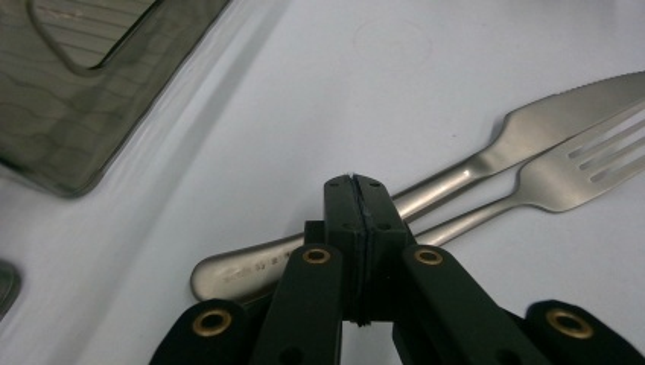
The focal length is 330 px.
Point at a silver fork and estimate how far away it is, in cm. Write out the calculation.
Position in the image: (597, 160)
Edge pixels: (524, 168), (547, 211)
Apparent span = sqrt((547 - 524)^2 + (211 - 168)^2) = 49 px
Real span ≈ 1.8 cm
Distance from the camera = focal length * real span / apparent span = 330 * 1.8 / 49 = 12.1 cm
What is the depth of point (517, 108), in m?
0.143
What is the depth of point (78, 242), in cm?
12.1
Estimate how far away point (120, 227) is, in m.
0.124
